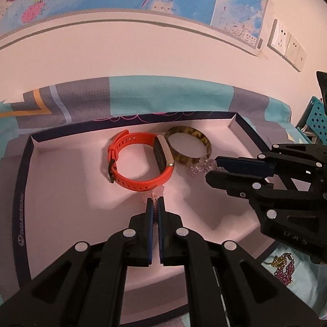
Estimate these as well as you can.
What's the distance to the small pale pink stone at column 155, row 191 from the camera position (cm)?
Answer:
Depth: 13.6 cm.
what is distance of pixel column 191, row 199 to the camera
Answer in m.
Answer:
It's about 0.149 m away.
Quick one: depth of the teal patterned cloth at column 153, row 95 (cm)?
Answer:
23.5 cm, roughly.
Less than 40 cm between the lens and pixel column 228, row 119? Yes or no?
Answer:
yes
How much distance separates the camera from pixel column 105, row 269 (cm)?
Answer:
Approximately 5.2 cm.
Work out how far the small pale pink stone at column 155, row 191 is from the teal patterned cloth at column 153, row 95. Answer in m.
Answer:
Straight line: 0.168 m.
